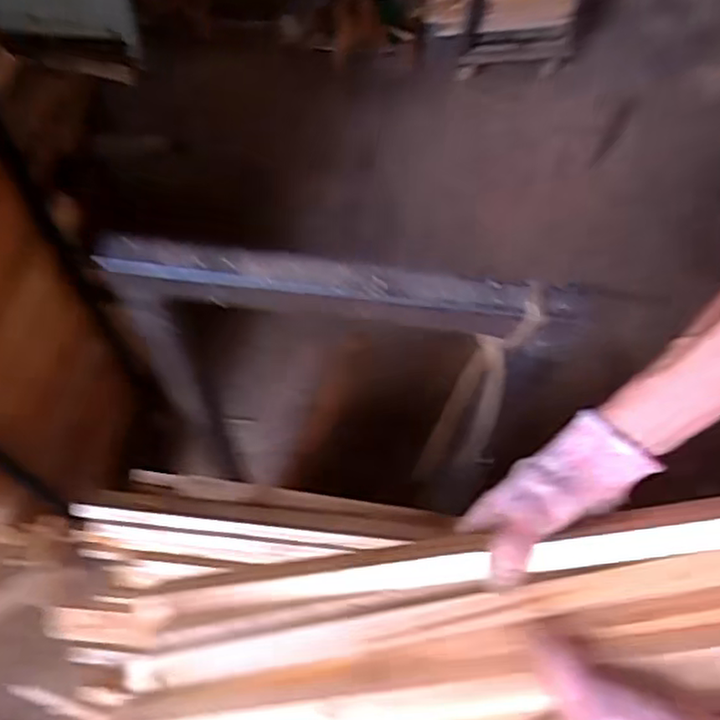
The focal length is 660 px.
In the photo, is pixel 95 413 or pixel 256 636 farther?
pixel 95 413

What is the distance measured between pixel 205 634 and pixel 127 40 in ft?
8.70

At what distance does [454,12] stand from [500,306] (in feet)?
7.03

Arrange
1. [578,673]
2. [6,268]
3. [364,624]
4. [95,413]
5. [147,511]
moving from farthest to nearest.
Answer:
1. [95,413]
2. [6,268]
3. [147,511]
4. [364,624]
5. [578,673]

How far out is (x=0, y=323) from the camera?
43.89 inches

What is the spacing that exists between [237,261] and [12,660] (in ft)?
5.43

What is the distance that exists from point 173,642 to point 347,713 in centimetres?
14.2

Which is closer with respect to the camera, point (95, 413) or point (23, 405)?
point (23, 405)

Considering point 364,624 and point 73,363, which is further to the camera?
point 73,363

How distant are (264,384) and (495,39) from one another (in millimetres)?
1504

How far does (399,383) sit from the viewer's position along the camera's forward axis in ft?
6.43

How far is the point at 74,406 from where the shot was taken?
1328 millimetres

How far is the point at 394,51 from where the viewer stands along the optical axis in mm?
2619

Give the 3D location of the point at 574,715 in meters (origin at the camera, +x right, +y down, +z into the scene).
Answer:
(0.127, 0.212, 0.414)

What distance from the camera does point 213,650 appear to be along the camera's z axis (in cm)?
49.0

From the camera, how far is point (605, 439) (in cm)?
47.2

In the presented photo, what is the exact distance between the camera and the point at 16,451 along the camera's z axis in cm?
123.6

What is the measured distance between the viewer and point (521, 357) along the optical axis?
0.55 metres

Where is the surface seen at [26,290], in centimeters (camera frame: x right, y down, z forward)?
(-59.3, -12.4, 113.9)

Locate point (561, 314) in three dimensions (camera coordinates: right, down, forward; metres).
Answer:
(0.144, -0.033, 0.488)

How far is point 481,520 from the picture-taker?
20.39 inches

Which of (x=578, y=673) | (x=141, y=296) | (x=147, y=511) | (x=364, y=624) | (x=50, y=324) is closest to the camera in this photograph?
(x=578, y=673)

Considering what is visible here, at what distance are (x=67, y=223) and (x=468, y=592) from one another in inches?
40.12
